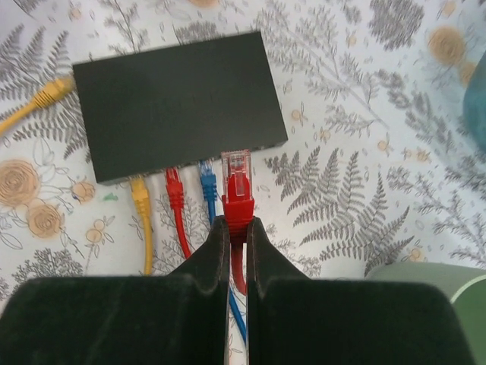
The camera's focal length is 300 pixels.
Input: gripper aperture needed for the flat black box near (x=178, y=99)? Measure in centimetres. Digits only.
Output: 10.0
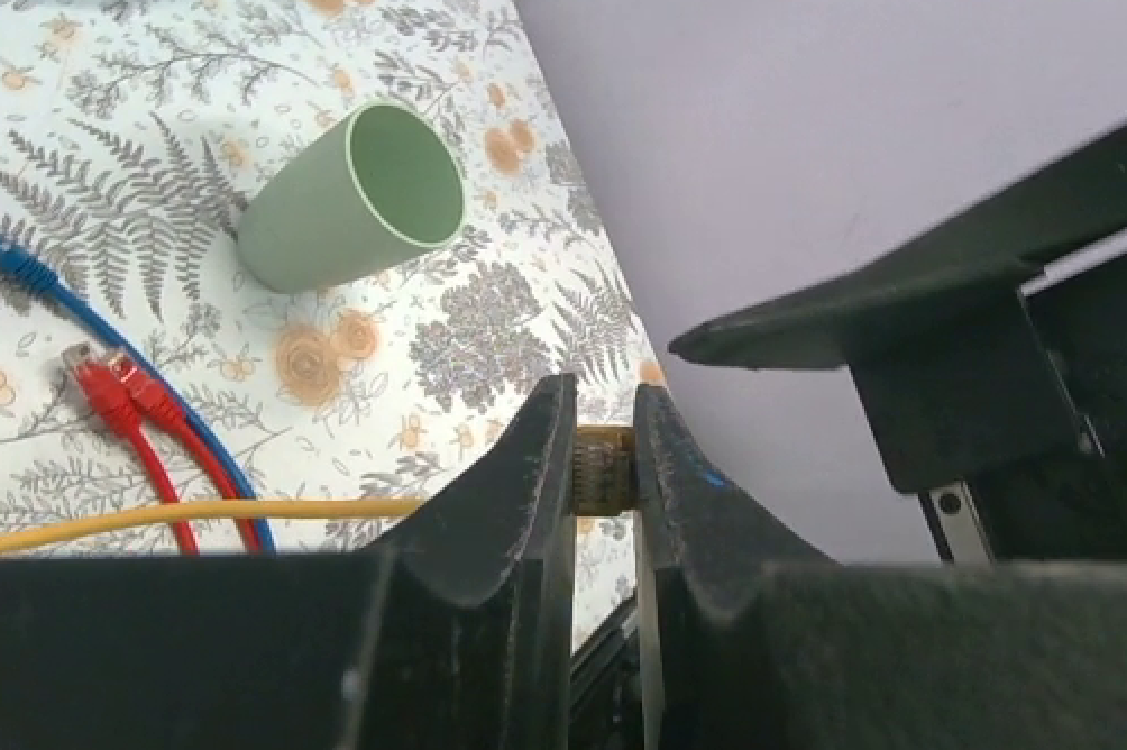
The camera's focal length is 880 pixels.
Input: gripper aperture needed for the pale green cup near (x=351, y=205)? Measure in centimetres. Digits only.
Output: 6.7
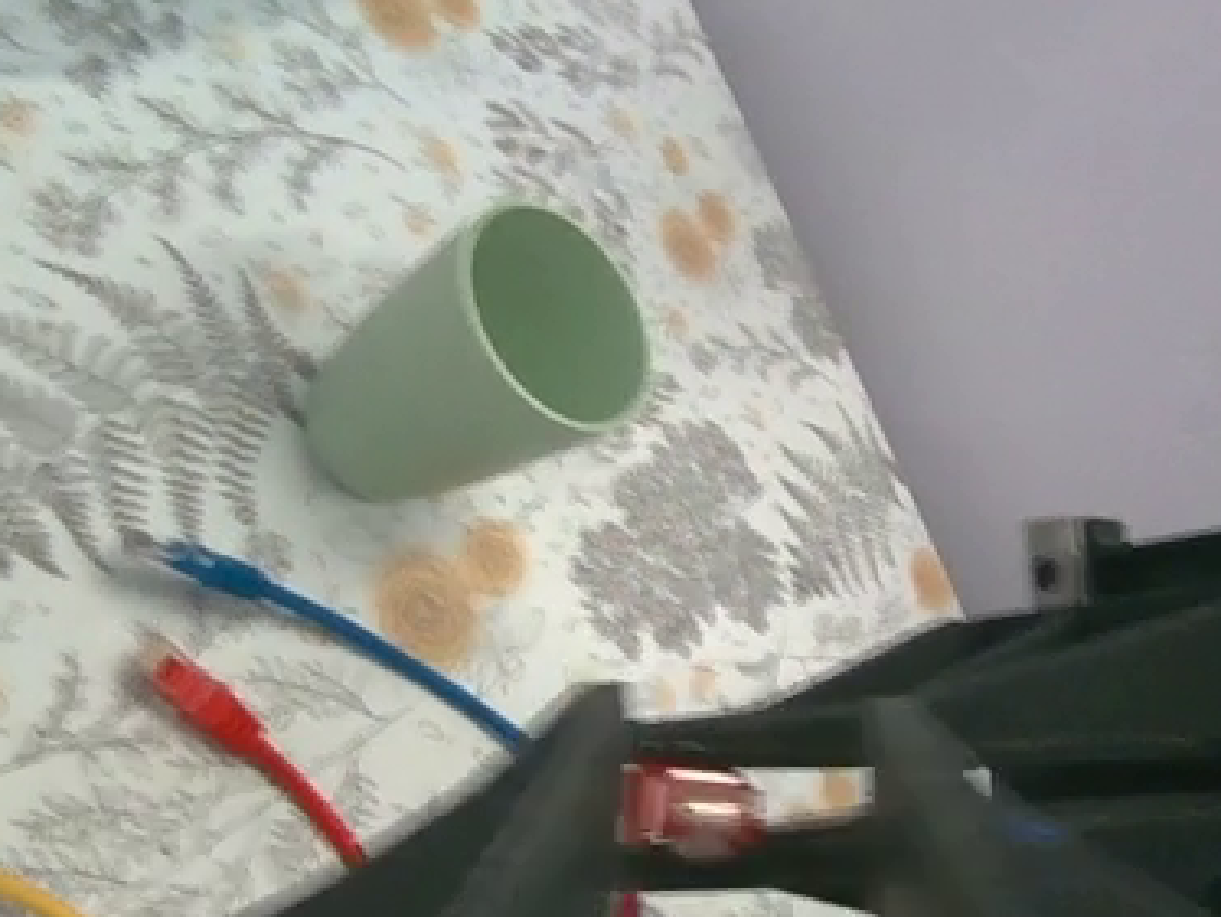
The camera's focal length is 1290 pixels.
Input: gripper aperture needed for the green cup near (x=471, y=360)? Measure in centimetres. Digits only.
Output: 6.8
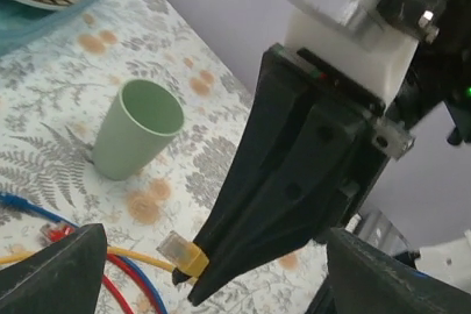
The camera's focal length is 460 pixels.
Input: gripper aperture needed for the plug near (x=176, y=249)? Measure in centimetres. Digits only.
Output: 1.4
